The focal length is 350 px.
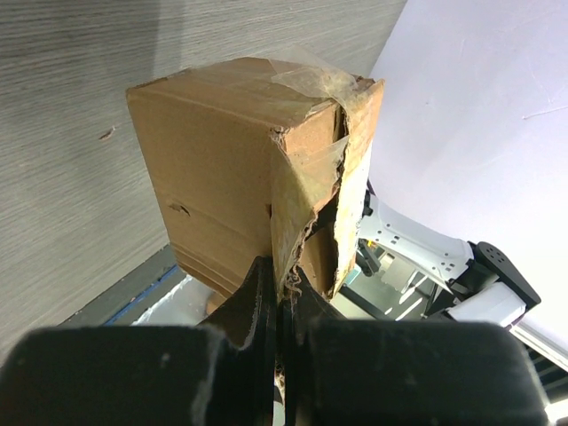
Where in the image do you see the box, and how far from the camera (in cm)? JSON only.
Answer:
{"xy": [223, 169], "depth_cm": 13.2}

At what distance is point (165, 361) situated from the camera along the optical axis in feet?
0.102

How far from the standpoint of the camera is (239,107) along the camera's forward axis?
0.402 ft

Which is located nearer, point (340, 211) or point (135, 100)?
point (135, 100)

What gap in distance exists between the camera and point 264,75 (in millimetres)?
161

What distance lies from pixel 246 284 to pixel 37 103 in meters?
0.141

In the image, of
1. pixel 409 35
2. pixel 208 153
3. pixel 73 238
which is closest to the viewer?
pixel 208 153

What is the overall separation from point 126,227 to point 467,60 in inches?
26.71

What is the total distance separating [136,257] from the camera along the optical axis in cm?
33.1

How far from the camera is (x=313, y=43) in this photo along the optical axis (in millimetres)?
390

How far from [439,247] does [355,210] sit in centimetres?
43.6

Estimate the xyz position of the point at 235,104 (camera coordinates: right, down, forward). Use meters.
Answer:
(-0.018, -0.040, 0.125)

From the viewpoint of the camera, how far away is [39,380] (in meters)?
0.030

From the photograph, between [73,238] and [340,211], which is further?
[73,238]

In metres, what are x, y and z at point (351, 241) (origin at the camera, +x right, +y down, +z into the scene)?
(0.037, 0.015, 0.193)

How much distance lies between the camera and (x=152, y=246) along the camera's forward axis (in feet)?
1.135

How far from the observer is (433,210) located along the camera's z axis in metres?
0.851
